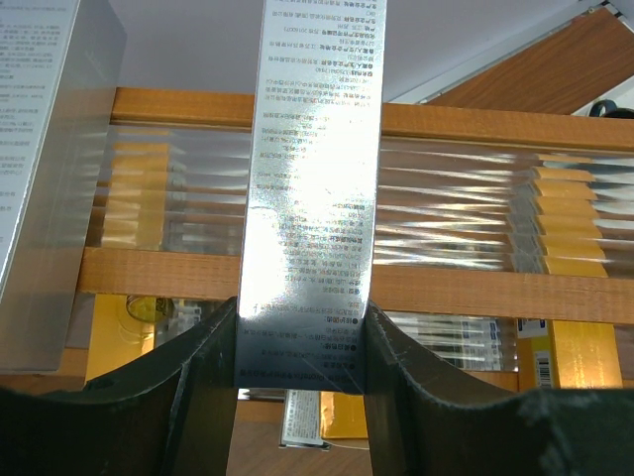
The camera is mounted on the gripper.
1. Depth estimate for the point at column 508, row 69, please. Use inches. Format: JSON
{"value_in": 22.5}
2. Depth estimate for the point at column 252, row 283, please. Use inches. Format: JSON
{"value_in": 4.9}
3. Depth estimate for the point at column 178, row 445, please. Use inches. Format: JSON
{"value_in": 2.9}
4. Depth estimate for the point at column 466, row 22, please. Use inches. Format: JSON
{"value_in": 19.8}
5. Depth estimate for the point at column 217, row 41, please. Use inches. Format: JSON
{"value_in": 12.4}
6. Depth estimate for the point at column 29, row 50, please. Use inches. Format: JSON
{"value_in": 5.9}
